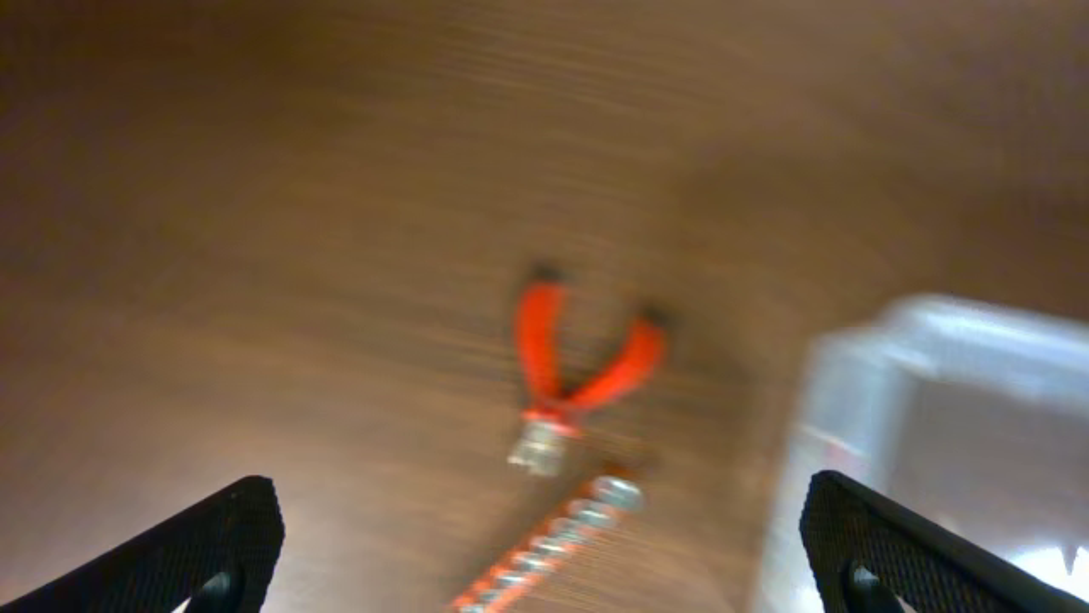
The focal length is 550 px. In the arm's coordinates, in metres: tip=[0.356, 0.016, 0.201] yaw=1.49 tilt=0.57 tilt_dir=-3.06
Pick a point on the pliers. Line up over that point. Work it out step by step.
Pliers: at (557, 411)
Spot straight below the gripper: (583, 412)
Gap right in the picture ≈ -0.014 m
Gap up in the picture ≈ 0.001 m
Picture right, in the arm's axes = (cos(yaw), sin(yaw)) = (cos(1.49), sin(1.49)) = (0.081, 0.997)
Picture up, in the arm's axes = (-sin(yaw), cos(yaw)) = (-0.997, 0.081)
Move = gap right × picture right + gap up × picture up = -0.014 × (0.081, 0.997) + 0.001 × (-0.997, 0.081) = (-0.002, -0.014) m
Target = tip + move = (0.356, 0.016) + (-0.002, -0.014) = (0.354, 0.002) m
Length of the move = √((-0.002)² + (-0.014)²) = 0.014 m
Lined up before the move (within 0.02 m)? 0.014 < 0.02, so yes
